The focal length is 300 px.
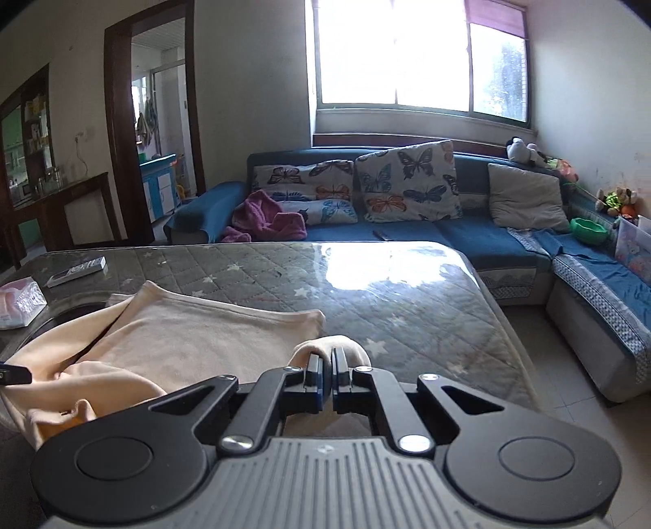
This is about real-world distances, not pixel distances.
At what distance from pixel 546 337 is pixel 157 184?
3645mm

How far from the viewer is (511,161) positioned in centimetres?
173.1

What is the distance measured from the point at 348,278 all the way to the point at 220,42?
204.9cm

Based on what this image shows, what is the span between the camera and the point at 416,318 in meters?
0.36

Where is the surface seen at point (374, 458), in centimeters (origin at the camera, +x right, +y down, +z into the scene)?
(1.0, 3.5, 5.2)

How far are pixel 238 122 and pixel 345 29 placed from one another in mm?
1366

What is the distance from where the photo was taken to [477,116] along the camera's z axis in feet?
7.27

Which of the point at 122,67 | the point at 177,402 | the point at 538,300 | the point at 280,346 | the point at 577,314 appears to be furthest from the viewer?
the point at 122,67

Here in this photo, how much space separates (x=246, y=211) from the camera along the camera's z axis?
149.9 cm

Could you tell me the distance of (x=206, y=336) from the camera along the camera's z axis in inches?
13.00

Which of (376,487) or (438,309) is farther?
(438,309)

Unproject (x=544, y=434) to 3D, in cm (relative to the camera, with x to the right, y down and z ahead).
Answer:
(5.1, 3.5, 5.0)

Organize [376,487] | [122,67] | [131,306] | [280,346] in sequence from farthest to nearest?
[122,67] > [131,306] > [280,346] > [376,487]

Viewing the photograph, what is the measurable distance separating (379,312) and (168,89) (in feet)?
14.84

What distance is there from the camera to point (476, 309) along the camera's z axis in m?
0.36

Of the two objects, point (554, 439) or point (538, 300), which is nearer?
point (554, 439)

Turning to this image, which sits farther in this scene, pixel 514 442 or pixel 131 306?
pixel 131 306

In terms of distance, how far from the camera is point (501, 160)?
1.71 meters

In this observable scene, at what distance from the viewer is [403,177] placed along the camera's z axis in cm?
166.2

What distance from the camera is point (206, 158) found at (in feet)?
6.20

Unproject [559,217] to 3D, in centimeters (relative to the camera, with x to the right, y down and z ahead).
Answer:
(149.7, -41.5, 147.0)

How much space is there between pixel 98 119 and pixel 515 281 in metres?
3.13

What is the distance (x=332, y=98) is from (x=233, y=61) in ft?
3.36
